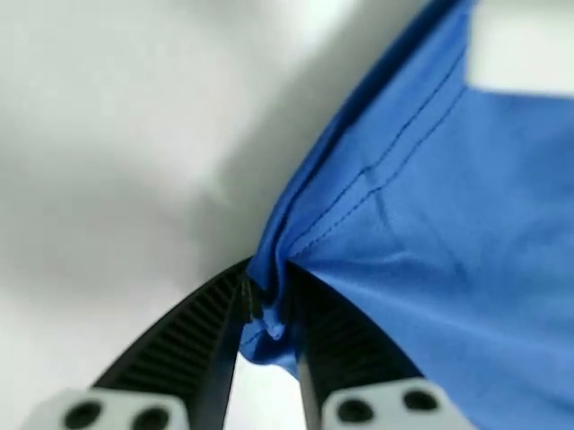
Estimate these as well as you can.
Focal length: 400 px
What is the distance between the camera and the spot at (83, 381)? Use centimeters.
16.3 cm

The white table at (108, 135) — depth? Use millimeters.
121 mm

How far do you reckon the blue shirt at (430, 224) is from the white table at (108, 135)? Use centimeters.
10.6 cm

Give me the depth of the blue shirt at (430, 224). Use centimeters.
13.6 cm

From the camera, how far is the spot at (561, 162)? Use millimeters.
124 mm

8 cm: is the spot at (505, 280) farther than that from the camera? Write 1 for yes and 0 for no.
1

